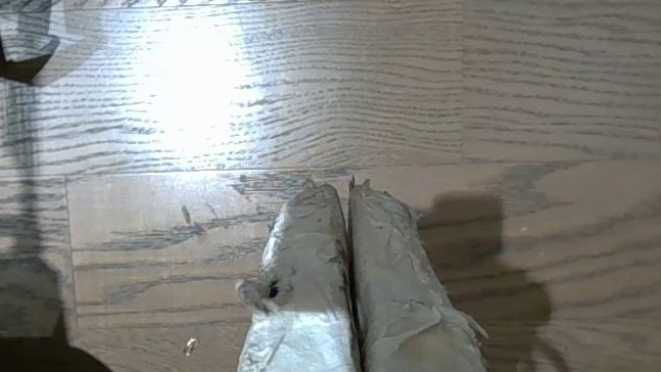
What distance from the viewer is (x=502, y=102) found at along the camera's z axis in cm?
53.8

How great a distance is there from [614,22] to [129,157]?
396 mm

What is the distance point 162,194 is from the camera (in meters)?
0.533

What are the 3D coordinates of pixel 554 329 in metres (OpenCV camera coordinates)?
(0.184, 0.120, 0.548)

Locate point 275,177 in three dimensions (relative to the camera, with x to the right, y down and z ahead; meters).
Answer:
(-0.045, -0.006, 0.535)

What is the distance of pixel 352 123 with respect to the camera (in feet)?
1.754

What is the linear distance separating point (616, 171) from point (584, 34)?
110 millimetres

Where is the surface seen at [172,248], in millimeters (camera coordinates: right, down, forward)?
(-131, 53, 535)

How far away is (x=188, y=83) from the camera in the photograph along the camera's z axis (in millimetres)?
530

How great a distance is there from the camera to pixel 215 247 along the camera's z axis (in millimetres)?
536

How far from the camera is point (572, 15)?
21.13 inches

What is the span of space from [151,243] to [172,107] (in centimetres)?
11.2

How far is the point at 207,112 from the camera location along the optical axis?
20.92 inches

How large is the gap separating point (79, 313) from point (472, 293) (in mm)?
329

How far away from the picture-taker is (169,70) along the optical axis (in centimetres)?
52.9

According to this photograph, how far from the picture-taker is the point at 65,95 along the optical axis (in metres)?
0.527

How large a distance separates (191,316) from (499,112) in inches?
11.76

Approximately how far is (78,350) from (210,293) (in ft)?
0.411
